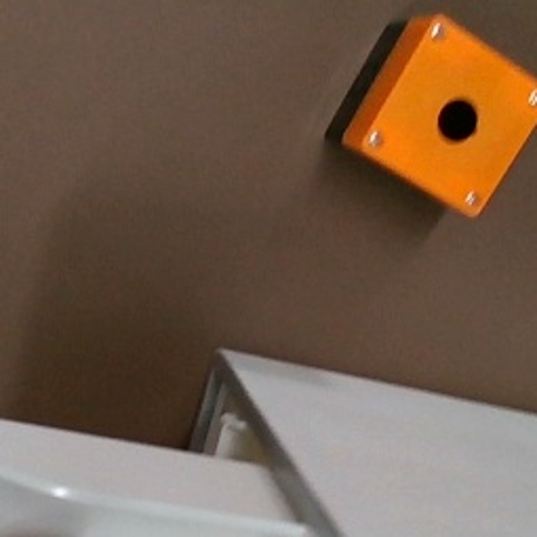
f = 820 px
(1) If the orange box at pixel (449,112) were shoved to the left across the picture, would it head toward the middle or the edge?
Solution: the middle
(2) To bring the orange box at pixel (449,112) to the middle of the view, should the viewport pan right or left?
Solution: right
